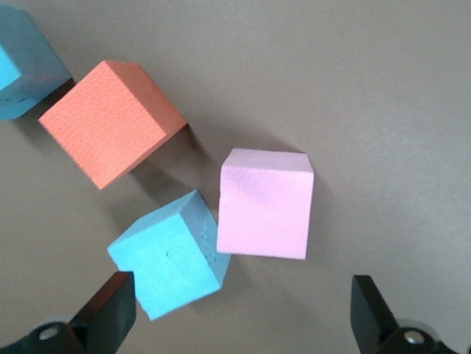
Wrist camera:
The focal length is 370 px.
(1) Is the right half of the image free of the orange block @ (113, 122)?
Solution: yes
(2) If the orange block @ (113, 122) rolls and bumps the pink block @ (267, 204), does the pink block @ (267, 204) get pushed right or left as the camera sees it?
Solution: right
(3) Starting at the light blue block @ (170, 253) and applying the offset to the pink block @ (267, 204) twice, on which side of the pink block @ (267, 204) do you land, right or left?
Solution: right
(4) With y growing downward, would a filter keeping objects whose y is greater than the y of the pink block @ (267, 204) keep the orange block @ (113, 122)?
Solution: no
